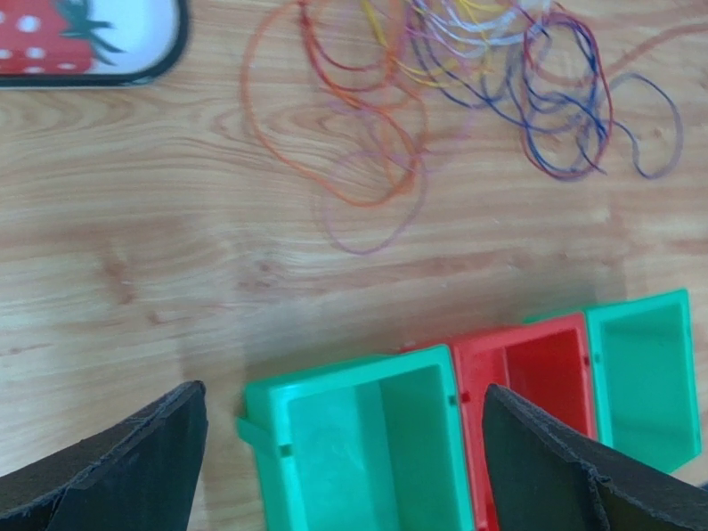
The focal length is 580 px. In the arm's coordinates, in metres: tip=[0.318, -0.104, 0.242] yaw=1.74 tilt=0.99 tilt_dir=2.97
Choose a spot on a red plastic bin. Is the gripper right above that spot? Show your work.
Red plastic bin: pixel (526, 357)
Going straight down, the gripper lands at: (174, 366)
Offset right in the image ≈ 0.266 m
Offset up in the image ≈ 0.006 m
Image right, in the arm's axes = (cos(yaw), sin(yaw)) = (cos(1.74), sin(1.74)) = (-0.168, 0.986)
Image up, in the arm's axes = (-sin(yaw), cos(yaw)) = (-0.986, -0.168)
Move = offset right * image right + offset up * image up = 0.266 * (-0.168, 0.986) + 0.006 * (-0.986, -0.168) = (-0.051, 0.261) m
Goal = tip + move = (0.318, -0.104) + (-0.051, 0.261) = (0.267, 0.157) m
Length of the move = sqrt((-0.051)^2 + 0.261^2) = 0.266 m
Lined up (within 0.02 m)? 0.266 >= 0.02, so no
